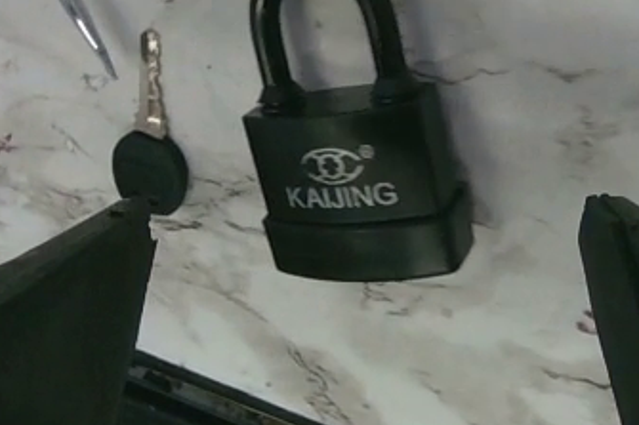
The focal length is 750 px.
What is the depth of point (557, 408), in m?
0.234
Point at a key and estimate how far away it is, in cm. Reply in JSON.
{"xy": [147, 161], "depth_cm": 24.2}
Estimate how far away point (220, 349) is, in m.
0.277
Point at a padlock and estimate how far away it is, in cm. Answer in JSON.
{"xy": [367, 195], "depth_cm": 19.2}
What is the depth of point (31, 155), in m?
0.268
